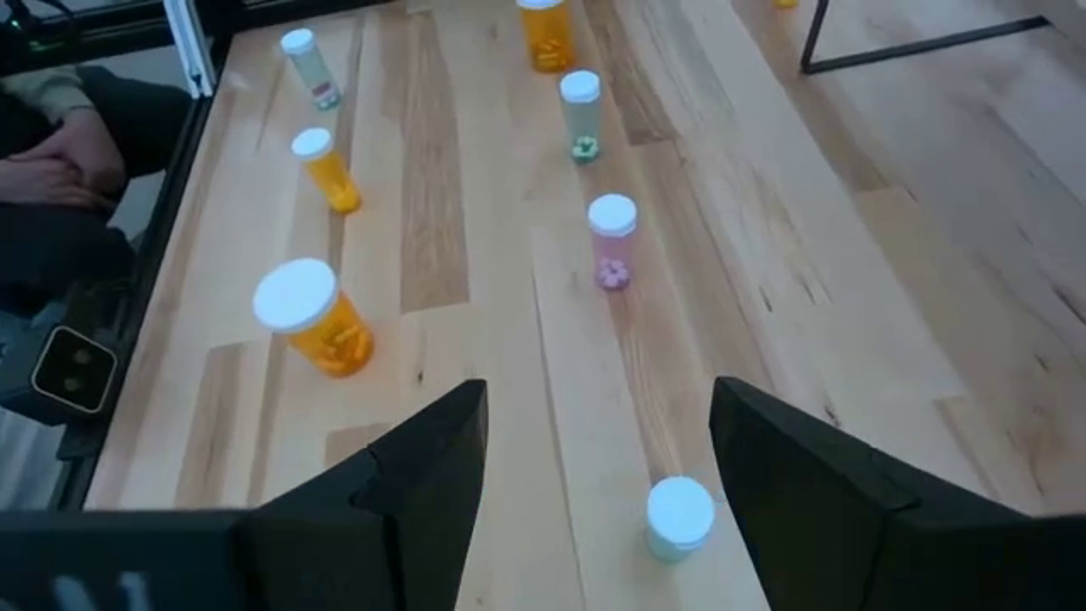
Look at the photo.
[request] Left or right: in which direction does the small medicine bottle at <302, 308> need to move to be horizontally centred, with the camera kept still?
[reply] right
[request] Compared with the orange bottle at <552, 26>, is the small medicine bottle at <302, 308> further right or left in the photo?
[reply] left
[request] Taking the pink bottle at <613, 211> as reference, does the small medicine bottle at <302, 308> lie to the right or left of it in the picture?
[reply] left
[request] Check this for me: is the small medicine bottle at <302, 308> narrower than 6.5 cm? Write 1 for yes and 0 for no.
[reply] 1
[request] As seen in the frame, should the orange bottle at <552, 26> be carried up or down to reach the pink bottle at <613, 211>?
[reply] down
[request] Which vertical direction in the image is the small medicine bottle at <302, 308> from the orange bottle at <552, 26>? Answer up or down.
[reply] down
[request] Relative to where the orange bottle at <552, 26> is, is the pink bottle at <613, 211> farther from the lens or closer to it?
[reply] closer
